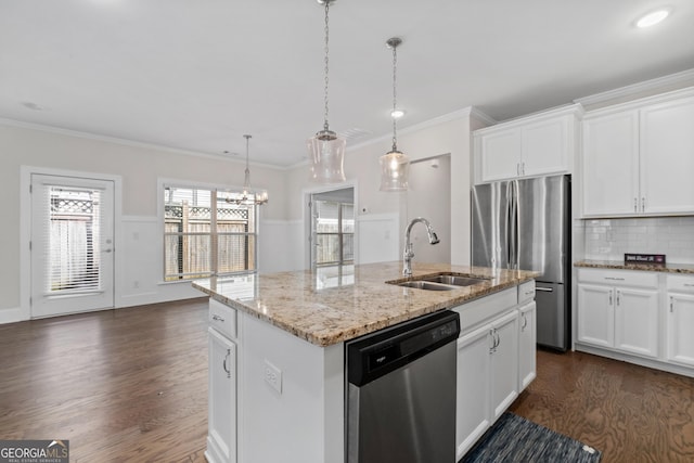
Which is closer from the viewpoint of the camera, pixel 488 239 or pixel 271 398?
pixel 271 398

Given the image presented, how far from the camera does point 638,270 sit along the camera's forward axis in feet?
9.10

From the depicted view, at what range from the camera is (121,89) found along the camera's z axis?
327cm

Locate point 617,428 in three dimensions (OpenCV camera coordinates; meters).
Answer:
(1.70, 1.24, 1.94)

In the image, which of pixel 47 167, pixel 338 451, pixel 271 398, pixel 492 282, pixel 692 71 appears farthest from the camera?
pixel 47 167

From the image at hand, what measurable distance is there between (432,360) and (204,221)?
18.7 ft

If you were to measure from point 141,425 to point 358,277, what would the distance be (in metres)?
1.68

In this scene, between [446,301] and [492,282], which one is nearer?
[446,301]

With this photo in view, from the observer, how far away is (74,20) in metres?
2.19

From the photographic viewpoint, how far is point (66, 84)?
316 cm

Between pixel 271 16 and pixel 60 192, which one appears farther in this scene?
pixel 60 192

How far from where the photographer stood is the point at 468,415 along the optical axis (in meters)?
1.61

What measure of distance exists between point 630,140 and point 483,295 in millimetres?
2660

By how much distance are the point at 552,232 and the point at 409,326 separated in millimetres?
2675

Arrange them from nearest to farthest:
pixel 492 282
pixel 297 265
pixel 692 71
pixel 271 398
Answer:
pixel 271 398, pixel 492 282, pixel 692 71, pixel 297 265

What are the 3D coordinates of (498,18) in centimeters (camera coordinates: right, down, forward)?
(109, -152, 221)

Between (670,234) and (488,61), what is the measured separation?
2.48m

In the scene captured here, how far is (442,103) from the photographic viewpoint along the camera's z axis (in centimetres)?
367

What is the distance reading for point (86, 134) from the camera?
4.73 meters

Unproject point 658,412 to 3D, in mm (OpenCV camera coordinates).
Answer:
(2118, 1230, 2096)

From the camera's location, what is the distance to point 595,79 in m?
3.10

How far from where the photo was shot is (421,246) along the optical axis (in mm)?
4770

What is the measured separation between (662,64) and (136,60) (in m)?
4.72
